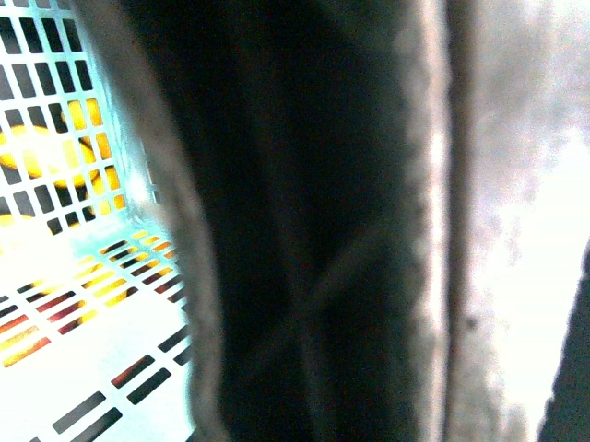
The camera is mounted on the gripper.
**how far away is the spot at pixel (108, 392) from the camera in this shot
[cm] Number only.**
19.1

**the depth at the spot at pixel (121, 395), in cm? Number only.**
19.0

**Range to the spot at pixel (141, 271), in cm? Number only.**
27.6

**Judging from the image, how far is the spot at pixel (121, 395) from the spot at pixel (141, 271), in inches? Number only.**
4.1

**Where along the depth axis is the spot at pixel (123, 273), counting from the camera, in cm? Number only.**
27.2

